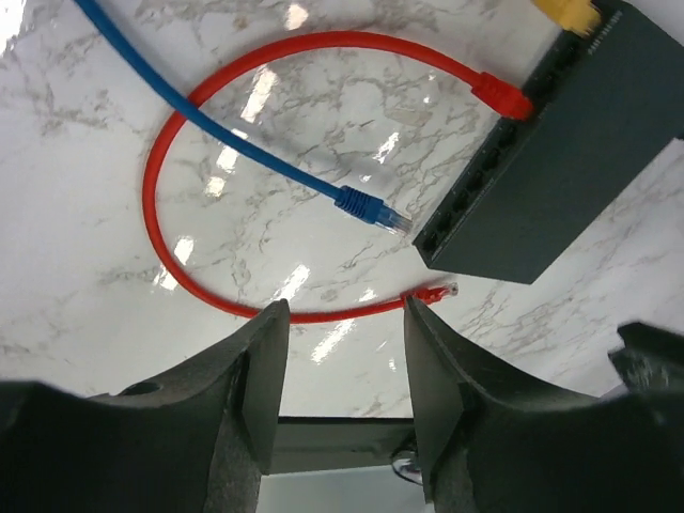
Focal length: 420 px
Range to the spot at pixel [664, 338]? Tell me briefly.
From the lens, the spot at pixel [664, 338] is about 24.4 cm away.

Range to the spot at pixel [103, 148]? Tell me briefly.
From the lens, the spot at pixel [103, 148] is about 17.8 cm away.

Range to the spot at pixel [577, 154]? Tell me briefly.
From the lens, the spot at pixel [577, 154] is about 22.6 cm away.

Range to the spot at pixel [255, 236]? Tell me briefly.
From the lens, the spot at pixel [255, 236] is about 23.6 cm away.

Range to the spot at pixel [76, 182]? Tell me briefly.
From the lens, the spot at pixel [76, 182] is about 18.5 cm away.

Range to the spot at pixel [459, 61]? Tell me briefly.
From the lens, the spot at pixel [459, 61] is about 19.5 cm away.

